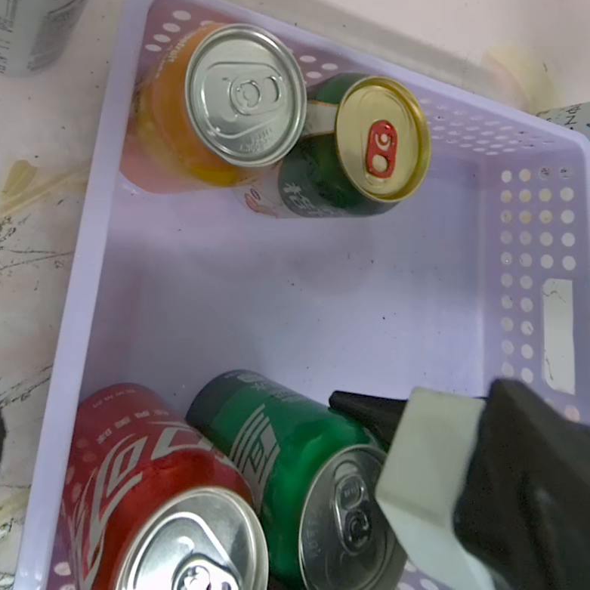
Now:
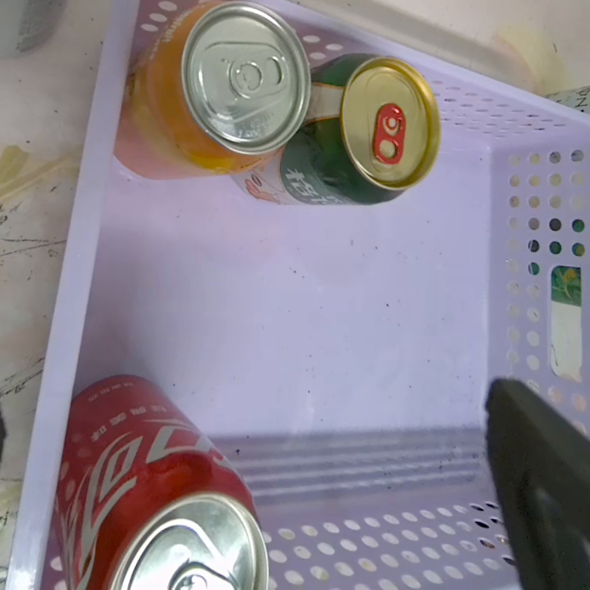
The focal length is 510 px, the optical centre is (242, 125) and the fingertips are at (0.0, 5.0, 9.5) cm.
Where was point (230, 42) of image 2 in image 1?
[231, 62]
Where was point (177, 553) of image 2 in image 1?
[182, 545]
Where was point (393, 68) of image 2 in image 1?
[386, 87]
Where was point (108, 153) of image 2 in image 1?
[114, 168]
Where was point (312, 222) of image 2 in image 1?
[309, 235]
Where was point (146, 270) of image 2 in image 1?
[150, 282]
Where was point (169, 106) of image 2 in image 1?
[173, 122]
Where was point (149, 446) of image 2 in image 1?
[154, 445]
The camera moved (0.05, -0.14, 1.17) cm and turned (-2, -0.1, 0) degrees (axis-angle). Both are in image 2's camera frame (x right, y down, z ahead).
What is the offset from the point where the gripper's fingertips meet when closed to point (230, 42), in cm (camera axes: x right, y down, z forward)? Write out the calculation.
In image 1: (231, 62)
Lens distortion: small
Without the rotation = (231, 62) rotated by (2, 0.1, 0) degrees = (232, 44)
Shift in x = 232 − 230 = 2 px, too small to triangulate
Estimated depth ≈ 19.0 cm
Right of the camera ≈ -0.4 cm
Down from the camera ≈ -2.9 cm
From the fingertips = (right, down, depth) − fingertips = (-0.4, -2.9, 19.0) − (0.0, 5.0, 9.5) = (-0.4, -7.9, 9.5) cm
Between the fingers? no
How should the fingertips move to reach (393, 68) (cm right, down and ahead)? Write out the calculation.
In image 1: (386, 87)
Lens distortion: small
Without the rotation = (386, 87) rotated by (2, 0.1, 0) degrees = (387, 69)
Shift in x = 387 − 393 = -6 px, too small to triangulate
Estimated depth ≈ 22.9 cm
Right of the camera ≈ 6.8 cm
Down from the camera ≈ -2.4 cm
From the fingertips = (right, down, depth) − fingertips = (6.8, -2.4, 22.9) − (0.0, 5.0, 9.5) = (6.8, -7.4, 13.4) cm
Between the fingers? no
